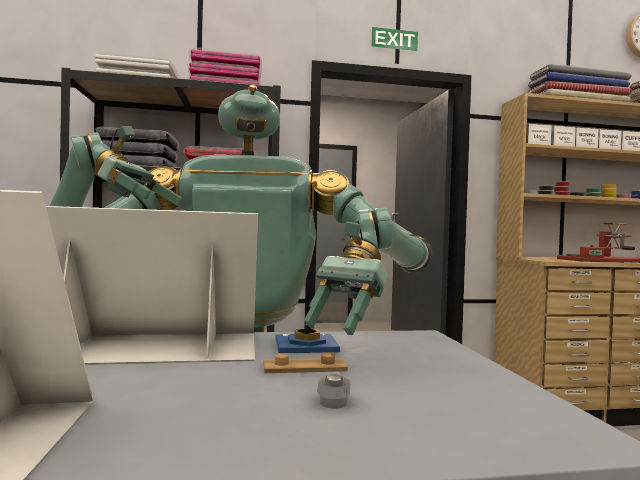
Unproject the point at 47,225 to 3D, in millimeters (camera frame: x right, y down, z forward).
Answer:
(-270, -14, 419)

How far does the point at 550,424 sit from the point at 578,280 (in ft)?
7.12

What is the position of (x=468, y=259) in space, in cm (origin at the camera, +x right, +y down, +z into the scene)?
(97.1, 12.7, 276.1)

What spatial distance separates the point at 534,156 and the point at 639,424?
173.4 centimetres

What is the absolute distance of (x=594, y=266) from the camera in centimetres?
236.2

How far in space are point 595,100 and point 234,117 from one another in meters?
2.49

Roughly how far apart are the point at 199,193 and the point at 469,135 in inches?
83.64

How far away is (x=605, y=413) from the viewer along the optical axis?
2431 mm

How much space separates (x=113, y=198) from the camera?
7.883 ft

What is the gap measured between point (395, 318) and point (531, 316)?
134.0cm

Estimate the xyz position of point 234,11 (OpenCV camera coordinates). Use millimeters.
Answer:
(-503, -1344, 2485)

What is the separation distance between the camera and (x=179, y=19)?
7.993ft

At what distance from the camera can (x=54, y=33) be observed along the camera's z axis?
2.33m

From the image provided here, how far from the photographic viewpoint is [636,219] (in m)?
2.96

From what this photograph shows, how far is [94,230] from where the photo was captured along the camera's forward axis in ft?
2.51

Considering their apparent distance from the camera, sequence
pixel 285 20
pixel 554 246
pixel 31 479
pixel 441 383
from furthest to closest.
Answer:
pixel 554 246 > pixel 285 20 > pixel 441 383 > pixel 31 479

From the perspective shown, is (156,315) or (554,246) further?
(554,246)

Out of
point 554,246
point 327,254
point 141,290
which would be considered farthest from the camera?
point 327,254

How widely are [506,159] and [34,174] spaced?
2.80 m

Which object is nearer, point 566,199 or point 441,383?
point 441,383

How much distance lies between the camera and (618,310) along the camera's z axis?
2.41 metres

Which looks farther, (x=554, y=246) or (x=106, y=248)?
(x=554, y=246)

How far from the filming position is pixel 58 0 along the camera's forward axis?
2332mm
